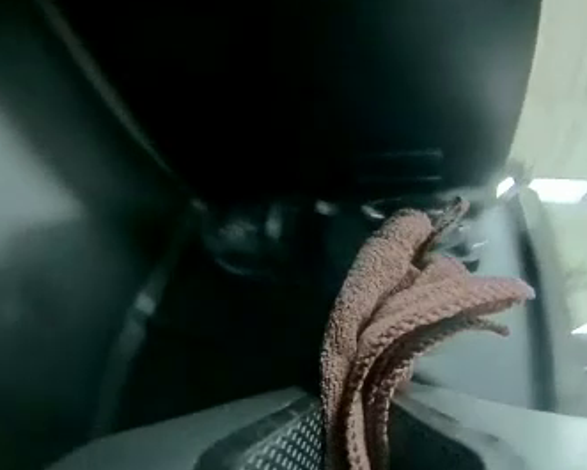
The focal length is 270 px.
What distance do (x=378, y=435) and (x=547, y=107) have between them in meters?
2.443

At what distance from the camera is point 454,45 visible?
0.107 meters

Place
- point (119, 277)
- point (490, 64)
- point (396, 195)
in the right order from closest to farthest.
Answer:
1. point (490, 64)
2. point (396, 195)
3. point (119, 277)

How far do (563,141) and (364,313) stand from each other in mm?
2647

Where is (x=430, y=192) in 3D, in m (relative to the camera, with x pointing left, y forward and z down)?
(-0.100, 0.179, -0.033)

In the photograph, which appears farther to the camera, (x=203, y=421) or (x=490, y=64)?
(x=490, y=64)

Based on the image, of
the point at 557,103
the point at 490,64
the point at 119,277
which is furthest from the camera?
the point at 557,103

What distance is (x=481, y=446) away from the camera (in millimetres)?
43

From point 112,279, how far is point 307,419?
21.3 centimetres

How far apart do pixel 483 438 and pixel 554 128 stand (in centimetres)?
255.9

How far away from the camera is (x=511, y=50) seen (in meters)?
0.099

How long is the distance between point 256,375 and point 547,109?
2454 millimetres

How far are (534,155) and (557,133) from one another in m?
0.273

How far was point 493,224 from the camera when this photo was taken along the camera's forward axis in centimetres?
18.5

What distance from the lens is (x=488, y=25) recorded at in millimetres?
93

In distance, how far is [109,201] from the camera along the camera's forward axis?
213mm

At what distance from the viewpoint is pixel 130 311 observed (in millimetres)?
232

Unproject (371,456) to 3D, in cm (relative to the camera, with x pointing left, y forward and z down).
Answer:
(-2.6, 8.5, 8.8)

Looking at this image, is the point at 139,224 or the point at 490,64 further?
the point at 139,224

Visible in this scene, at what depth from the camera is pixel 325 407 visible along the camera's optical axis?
9.0cm

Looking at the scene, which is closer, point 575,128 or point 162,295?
point 162,295

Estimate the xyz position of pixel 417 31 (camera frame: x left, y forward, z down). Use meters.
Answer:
(-0.057, 0.107, -0.105)

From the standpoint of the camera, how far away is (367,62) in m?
0.127
